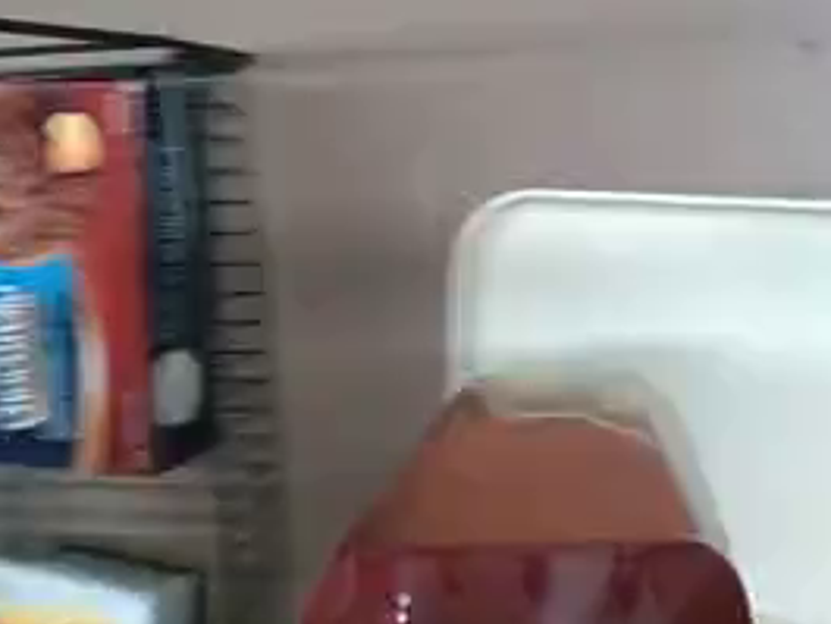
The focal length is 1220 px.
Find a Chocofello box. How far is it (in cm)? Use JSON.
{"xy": [10, 199], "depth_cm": 47.1}
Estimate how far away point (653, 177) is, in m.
0.478
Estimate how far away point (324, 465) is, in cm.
53.5
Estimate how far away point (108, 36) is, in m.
0.504
